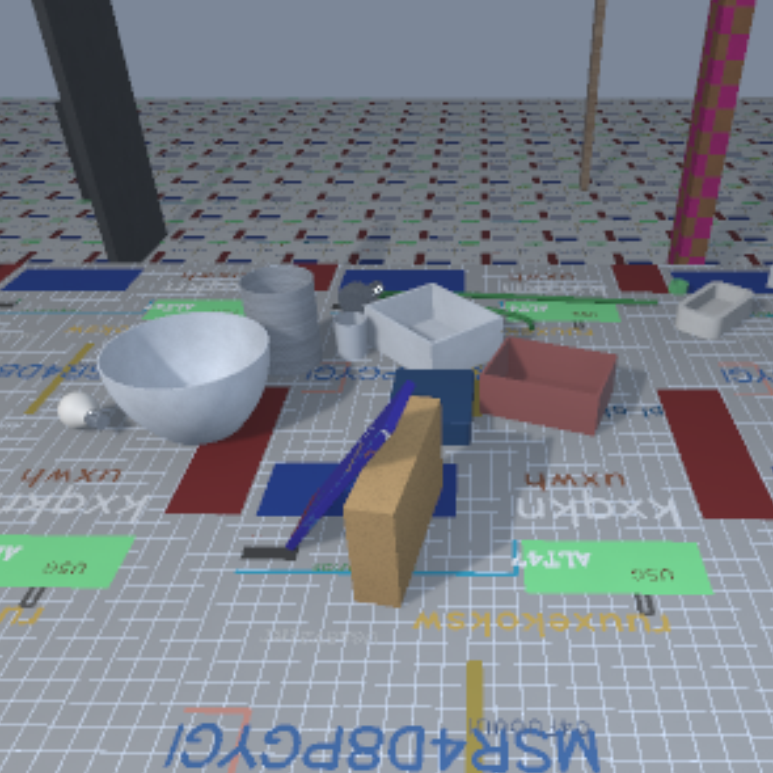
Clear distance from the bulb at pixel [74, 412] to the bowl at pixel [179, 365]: 0.7 in
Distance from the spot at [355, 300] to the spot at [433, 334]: 3.6 in
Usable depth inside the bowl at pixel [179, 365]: 2.7 in
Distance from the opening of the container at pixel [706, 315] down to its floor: 0.6 in
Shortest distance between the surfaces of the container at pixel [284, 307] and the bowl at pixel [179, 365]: 0.9 in
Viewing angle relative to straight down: 59 deg
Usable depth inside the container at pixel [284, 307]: 3.1 in
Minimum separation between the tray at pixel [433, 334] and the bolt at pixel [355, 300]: 1.3 in
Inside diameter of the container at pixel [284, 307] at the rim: 2.5 in
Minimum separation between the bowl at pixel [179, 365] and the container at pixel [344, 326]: 3.5 in
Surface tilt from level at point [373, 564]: 90 deg
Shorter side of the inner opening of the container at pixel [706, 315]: 1.4 in
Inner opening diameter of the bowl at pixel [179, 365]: 5.0 in
